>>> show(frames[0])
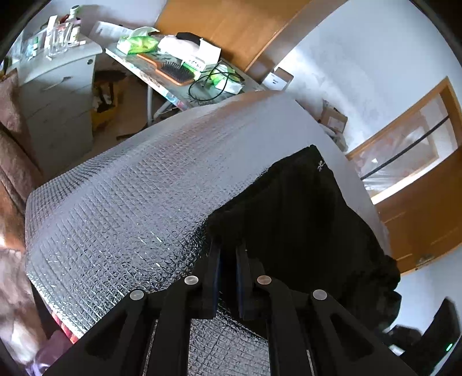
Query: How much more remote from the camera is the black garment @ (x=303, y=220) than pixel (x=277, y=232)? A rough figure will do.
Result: 0.03 m
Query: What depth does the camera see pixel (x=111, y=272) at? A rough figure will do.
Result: 0.09 m
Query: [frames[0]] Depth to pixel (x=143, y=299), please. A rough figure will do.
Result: 0.06 m
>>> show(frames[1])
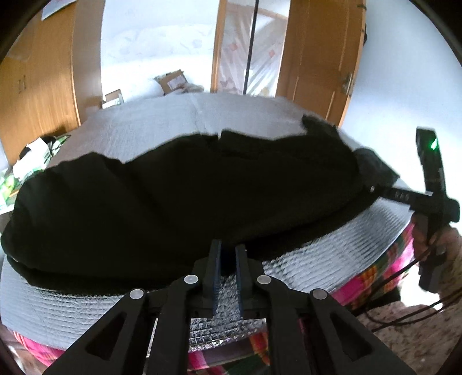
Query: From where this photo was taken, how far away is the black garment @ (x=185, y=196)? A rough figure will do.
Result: 0.17 m
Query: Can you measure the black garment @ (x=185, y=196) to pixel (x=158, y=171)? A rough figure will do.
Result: 0.05 m
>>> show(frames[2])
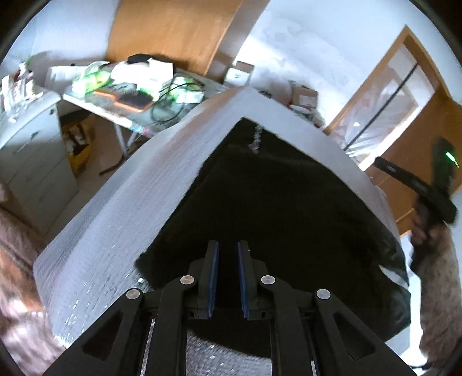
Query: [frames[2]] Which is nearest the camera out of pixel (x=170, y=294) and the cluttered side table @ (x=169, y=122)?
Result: Pixel (x=170, y=294)
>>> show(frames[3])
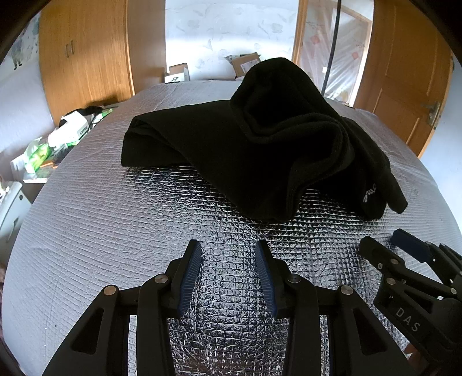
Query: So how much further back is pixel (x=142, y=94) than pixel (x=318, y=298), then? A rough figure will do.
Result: 0.30 m
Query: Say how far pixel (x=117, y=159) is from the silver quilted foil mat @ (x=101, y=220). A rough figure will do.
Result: 0.09 m
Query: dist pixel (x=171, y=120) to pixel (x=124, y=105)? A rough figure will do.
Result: 0.29 m
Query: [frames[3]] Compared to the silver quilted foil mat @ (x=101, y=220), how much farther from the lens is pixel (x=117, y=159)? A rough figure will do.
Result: 0.05 m
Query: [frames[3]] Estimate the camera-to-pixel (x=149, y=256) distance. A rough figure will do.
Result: 0.12 m
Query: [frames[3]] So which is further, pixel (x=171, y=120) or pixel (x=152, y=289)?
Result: Pixel (x=171, y=120)
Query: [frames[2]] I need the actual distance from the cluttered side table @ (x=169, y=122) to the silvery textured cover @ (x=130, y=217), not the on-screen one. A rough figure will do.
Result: 0.39 m
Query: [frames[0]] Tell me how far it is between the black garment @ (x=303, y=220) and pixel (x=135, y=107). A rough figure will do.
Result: 1.25 m
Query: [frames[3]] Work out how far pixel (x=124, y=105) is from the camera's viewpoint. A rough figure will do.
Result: 0.32 m
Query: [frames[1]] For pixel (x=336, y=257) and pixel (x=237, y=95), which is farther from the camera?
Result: Pixel (x=237, y=95)
